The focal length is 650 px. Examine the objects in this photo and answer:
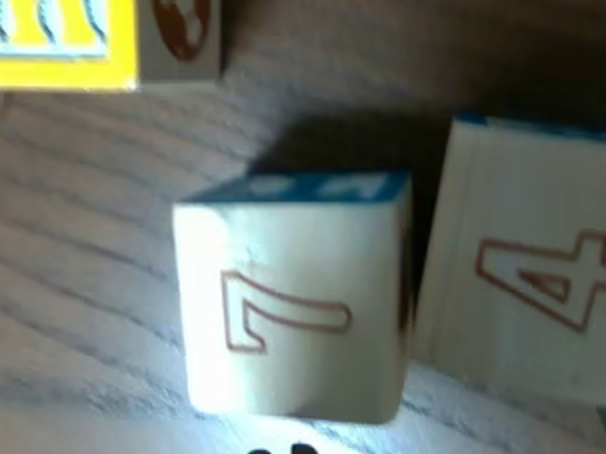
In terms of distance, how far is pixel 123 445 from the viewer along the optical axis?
0.130 metres

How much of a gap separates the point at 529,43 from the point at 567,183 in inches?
1.36

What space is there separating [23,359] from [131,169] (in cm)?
4.9

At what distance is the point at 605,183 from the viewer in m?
0.072

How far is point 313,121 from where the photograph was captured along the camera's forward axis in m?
0.108

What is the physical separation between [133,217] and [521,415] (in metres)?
0.077

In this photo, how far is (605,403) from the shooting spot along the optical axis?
77mm

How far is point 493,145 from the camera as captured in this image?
0.074 metres

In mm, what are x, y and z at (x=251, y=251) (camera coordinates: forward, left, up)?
(81, 7, -3)

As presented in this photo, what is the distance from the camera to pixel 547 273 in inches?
2.95

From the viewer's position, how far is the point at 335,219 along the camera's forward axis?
3.06 inches

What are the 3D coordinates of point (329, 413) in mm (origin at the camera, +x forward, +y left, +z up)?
(84, -3, -24)

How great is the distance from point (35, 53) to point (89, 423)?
0.080 metres

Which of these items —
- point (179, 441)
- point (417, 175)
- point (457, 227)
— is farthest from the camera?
point (179, 441)

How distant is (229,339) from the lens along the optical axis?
85mm

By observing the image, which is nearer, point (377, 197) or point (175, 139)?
point (377, 197)

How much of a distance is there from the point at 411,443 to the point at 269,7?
0.079m

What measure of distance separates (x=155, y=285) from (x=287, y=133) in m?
0.038

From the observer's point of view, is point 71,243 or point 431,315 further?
point 71,243

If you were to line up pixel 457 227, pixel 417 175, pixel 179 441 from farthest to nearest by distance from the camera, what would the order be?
pixel 179 441 > pixel 417 175 > pixel 457 227

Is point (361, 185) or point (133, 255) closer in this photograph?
point (361, 185)

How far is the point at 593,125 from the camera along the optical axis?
99mm

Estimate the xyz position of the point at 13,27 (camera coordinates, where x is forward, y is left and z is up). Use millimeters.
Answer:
(85, 38, 26)
